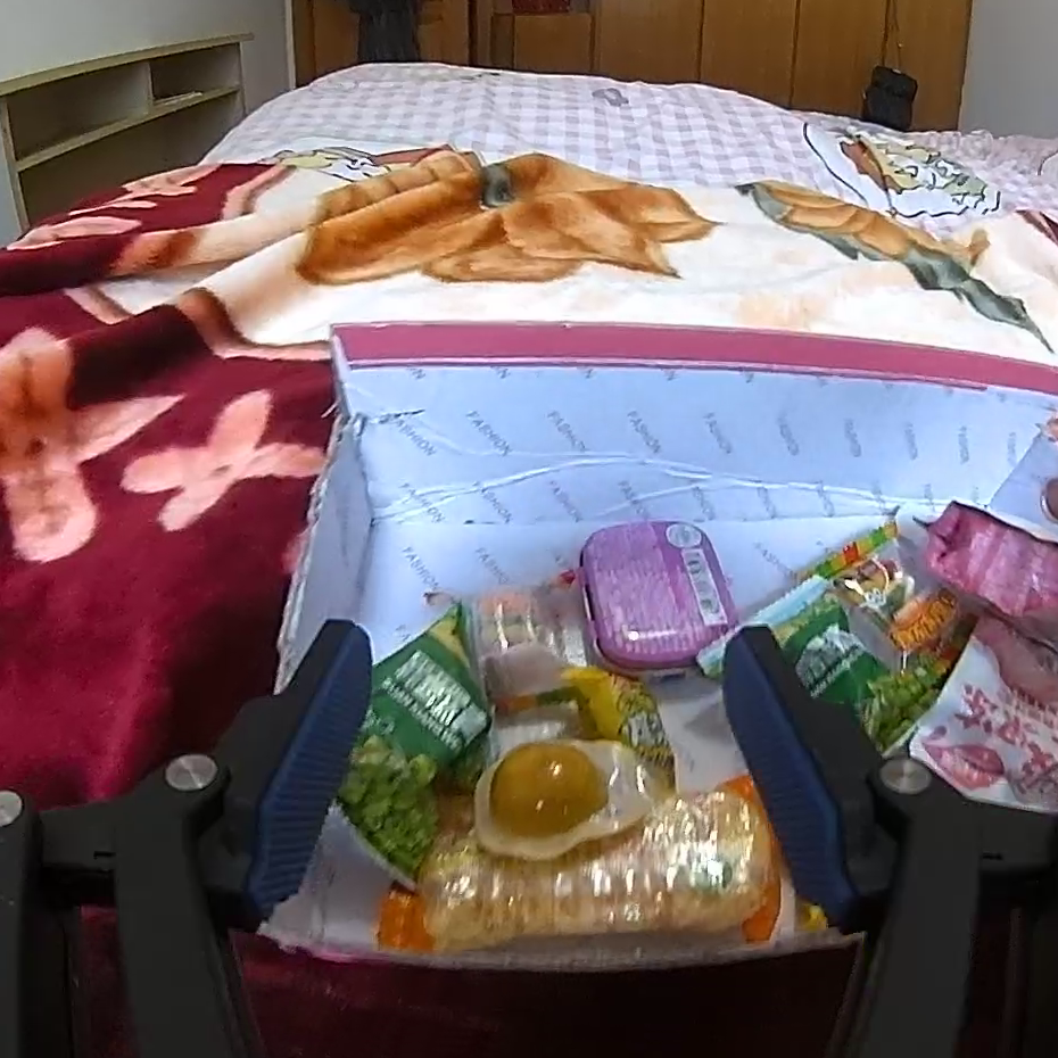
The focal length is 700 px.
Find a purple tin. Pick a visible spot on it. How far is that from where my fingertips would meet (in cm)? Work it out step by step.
Where the fingertips would meet: pixel (539, 636), depth: about 13.1 cm
Purple tin: pixel (658, 594), depth: about 22.1 cm
Ahead = object depth - fingertip depth = 22.1 - 13.1 = 9.0 cm
Right of the fingertips: about 3.8 cm
Down from the fingertips: about 1.1 cm
Distance = sqrt(ahead^2 + right^2 + down^2) = sqrt(9.0^2 + 3.8^2 + 1.1^2) = 9.8 cm
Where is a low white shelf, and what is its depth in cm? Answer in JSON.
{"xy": [83, 133], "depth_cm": 115.5}
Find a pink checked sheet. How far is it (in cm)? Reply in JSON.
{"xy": [572, 110], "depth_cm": 84.6}
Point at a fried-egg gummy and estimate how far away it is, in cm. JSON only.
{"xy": [555, 787], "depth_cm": 15.7}
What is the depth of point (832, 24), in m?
2.240
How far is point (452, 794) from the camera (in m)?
0.165
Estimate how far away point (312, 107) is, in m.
0.880
